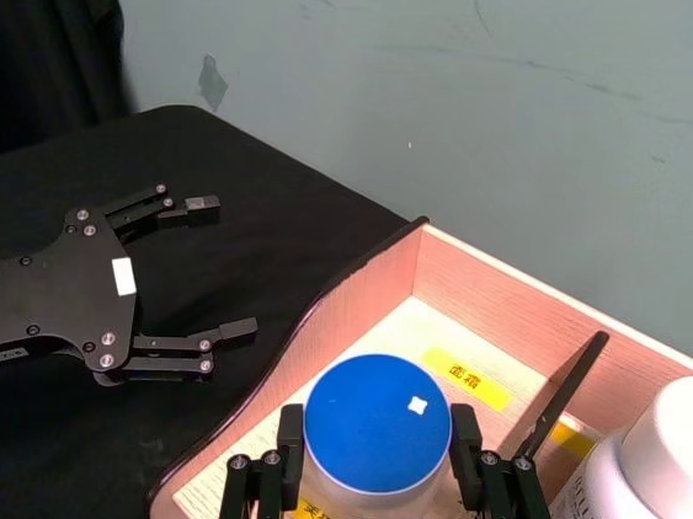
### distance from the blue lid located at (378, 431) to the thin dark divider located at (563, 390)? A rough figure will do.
4 in

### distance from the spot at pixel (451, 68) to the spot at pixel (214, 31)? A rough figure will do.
14 in

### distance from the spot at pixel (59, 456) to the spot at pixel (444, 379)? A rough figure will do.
10 in

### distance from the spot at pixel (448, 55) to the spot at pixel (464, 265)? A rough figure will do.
9 in

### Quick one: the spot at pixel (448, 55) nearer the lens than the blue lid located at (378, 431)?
No

